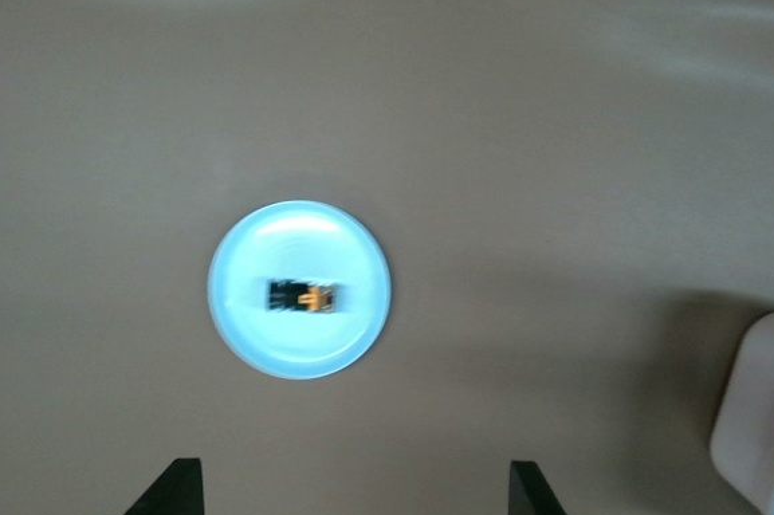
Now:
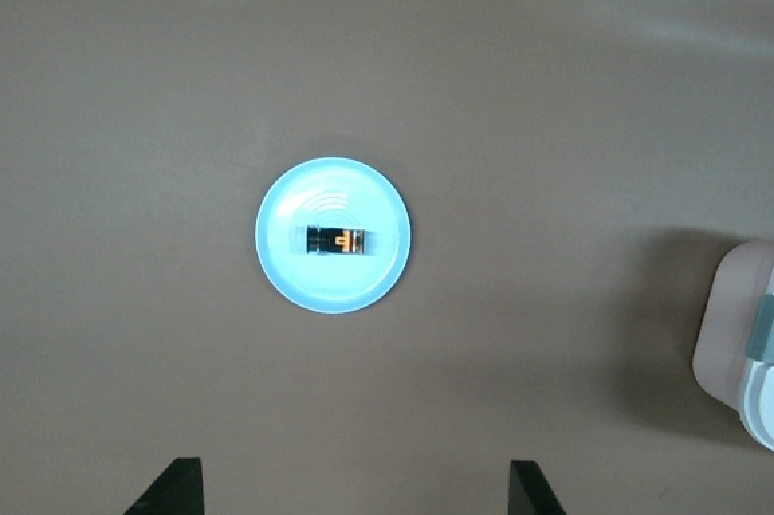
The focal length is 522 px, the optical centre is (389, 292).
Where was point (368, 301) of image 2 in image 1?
[339, 364]
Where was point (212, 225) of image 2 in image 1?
[162, 273]
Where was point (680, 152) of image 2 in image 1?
[704, 203]
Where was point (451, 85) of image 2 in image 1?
[440, 119]
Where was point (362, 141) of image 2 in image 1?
[336, 181]
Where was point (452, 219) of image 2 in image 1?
[438, 273]
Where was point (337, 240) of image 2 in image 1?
[302, 299]
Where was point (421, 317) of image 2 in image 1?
[400, 383]
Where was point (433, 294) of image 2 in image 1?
[415, 358]
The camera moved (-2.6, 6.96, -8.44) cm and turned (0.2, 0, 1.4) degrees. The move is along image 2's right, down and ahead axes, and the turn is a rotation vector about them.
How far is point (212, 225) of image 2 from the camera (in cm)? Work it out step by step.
Same point in image 1: (162, 273)
Lens distortion: small
With the camera's turn undone = (162, 273) rotated by (-0.2, 0, -1.4) degrees = (162, 280)
Shift in y = 280 − 225 = 55 px
Pixels from centre = 280 − 292 = -12 px
Depth = (focal length × move down − pixels from centre × move ahead) ÷ shift = (522 × 6.96 − (-12) × (-8.44)) ÷ 55 = (3633.12 − 101.28) ÷ 55 = 3531.84 ÷ 55 = 64.2 cm
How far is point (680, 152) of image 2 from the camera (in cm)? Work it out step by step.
Same point in image 1: (704, 203)
Lens distortion: small
With the camera's turn undone = (704, 203) rotated by (-0.2, 0, -1.4) degrees = (702, 197)
Shift in y = 197 − 152 = 45 px
Pixels from centre = 197 − 292 = -95 px
Depth = (focal length × move down − pixels from centre × move ahead) ÷ shift = (522 × 6.96 − (-95) × (-8.44)) ÷ 45 = (3633.12 − 801.8) ÷ 45 = 2831.32 ÷ 45 = 62.9 cm
